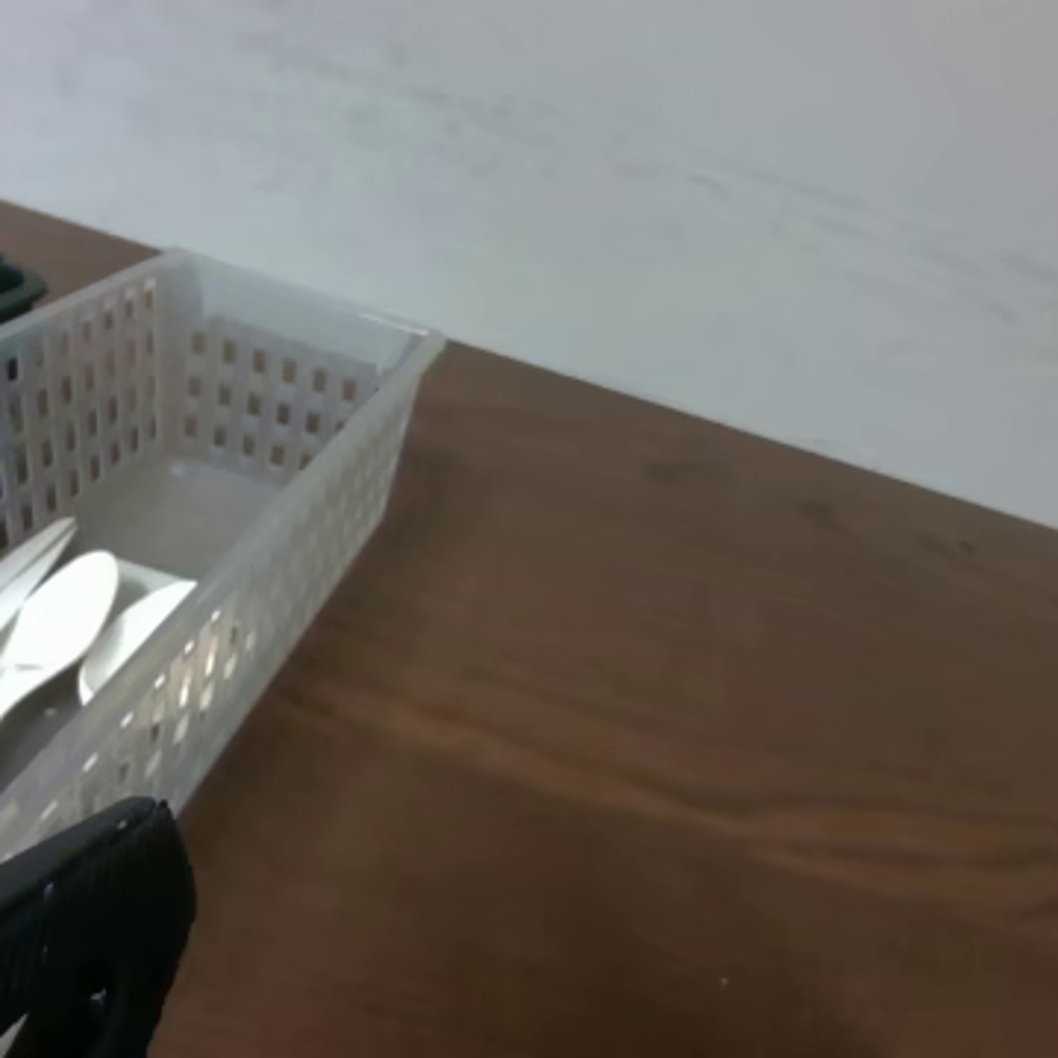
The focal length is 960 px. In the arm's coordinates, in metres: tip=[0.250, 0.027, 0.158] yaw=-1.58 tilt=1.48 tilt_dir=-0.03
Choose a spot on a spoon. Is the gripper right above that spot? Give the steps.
Spoon: at (69, 606)
Spot straight below the gripper: below the image
Error right in the image ≈ -0.152 m
Error up in the image ≈ 0.193 m
Image right, in the arm's axes = (cos(yaw), sin(yaw)) = (cos(-1.58), sin(-1.58)) = (-0.009, -1.000)
Image up, in the arm's axes = (-sin(yaw), cos(yaw)) = (1.000, -0.009)
Move = error right × image right + error up × image up = -0.152 × (-0.009, -1.000) + 0.193 × (1.000, -0.009) = (0.194, 0.150) m
Target = tip + move = (0.250, 0.027) + (0.194, 0.150) = (0.444, 0.177) m
Length of the move = √(0.194² + 0.150²) = 0.245 m
Lined up (within 0.02 m)? 0.245 ≥ 0.02, so no
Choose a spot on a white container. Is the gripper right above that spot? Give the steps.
White container: at (177, 409)
Spot straight below the gripper: below the image
Error right in the image ≈ -0.168 m
Error up in the image ≈ 0.318 m
Image right, in the arm's axes = (cos(yaw), sin(yaw)) = (cos(-1.58), sin(-1.58)) = (-0.009, -1.000)
Image up, in the arm's axes = (-sin(yaw), cos(yaw)) = (1.000, -0.009)
Move = error right × image right + error up × image up = -0.168 × (-0.009, -1.000) + 0.318 × (1.000, -0.009) = (0.320, 0.165) m
Target = tip + move = (0.250, 0.027) + (0.320, 0.165) = (0.570, 0.192) m
Length of the move = √(0.320² + 0.165²) = 0.360 m
Lined up (within 0.02 m)? 0.360 ≥ 0.02, so no
